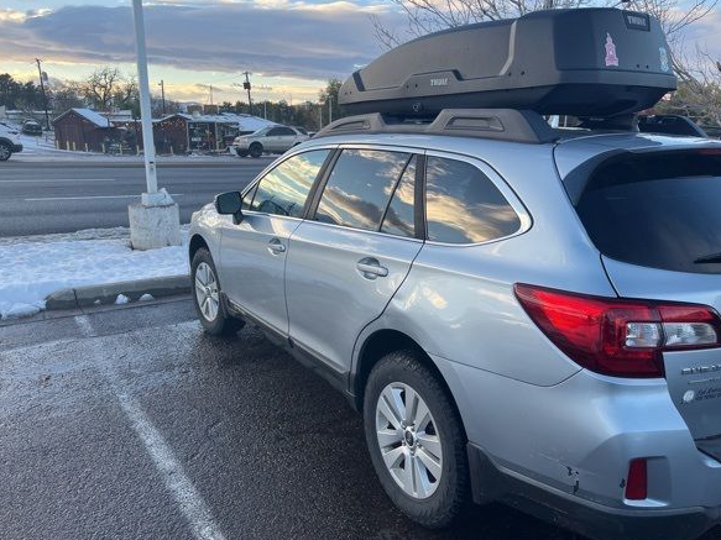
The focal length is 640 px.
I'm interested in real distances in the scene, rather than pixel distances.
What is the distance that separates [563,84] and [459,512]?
193cm

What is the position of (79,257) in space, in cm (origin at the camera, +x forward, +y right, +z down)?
(780, -339, -15)

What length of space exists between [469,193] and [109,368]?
129 inches

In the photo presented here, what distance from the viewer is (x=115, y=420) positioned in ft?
12.9

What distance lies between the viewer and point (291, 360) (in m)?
4.90

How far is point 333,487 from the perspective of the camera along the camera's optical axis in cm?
320

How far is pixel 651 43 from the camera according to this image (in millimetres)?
3283

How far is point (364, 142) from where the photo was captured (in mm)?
3497

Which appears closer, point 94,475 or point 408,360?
point 408,360

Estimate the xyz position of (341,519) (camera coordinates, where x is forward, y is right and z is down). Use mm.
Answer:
(2932, -85, 1145)

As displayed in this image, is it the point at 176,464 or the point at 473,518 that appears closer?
the point at 473,518

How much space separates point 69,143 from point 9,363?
197 ft

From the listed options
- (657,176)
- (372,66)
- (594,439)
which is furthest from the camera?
(372,66)

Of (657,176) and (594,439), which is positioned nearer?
(594,439)

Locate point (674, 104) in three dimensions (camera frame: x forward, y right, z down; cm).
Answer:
(1208, 598, -315)

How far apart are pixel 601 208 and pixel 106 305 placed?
17.5ft

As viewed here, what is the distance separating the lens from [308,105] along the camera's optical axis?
75.3 metres

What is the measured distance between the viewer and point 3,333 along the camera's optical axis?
5.56 meters

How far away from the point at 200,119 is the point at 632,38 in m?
56.6

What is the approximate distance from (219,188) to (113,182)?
3505 mm

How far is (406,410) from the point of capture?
2.83m

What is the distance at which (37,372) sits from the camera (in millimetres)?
4707

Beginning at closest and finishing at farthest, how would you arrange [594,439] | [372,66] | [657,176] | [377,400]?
1. [594,439]
2. [657,176]
3. [377,400]
4. [372,66]
